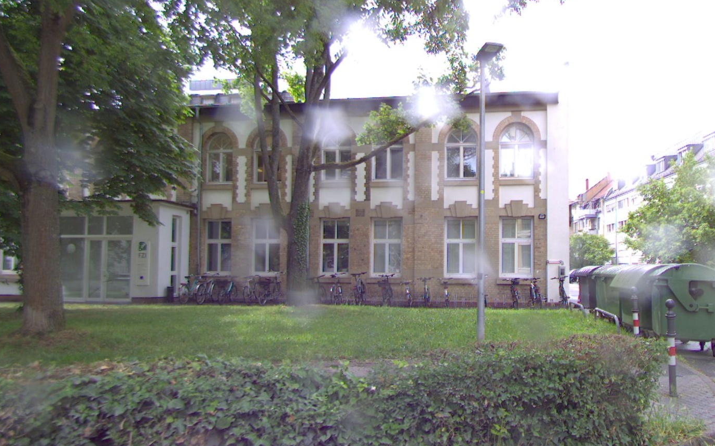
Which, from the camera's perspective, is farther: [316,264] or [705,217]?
[705,217]

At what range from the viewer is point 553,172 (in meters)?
18.5

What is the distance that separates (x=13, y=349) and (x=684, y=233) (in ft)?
108

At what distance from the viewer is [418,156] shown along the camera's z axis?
19788mm

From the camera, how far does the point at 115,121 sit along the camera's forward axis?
15.6 m

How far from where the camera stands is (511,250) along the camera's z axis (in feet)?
62.9

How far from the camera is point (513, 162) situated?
63.1 ft

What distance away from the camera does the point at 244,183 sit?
70.5 feet

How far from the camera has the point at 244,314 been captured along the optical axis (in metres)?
11.9

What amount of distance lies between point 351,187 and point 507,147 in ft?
20.8

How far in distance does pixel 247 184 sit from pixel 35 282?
13498 mm

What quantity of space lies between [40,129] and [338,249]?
657 inches

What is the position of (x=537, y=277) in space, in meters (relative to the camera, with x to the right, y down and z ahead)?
(6.07, 1.76, 16.63)

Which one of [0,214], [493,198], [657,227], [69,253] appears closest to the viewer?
[0,214]

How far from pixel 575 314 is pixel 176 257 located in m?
15.7

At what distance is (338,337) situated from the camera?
8.45 m

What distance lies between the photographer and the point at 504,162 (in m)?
19.7

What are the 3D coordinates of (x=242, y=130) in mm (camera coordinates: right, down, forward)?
(-4635, -3626, 21738)

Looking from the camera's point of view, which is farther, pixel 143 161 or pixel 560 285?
pixel 560 285

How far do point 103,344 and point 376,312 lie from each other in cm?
594

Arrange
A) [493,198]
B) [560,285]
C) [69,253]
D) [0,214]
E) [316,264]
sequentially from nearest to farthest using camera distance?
[0,214] < [560,285] < [493,198] < [316,264] < [69,253]

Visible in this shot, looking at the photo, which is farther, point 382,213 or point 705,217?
point 705,217

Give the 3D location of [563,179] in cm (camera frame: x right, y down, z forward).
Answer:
(766, -157, 1835)
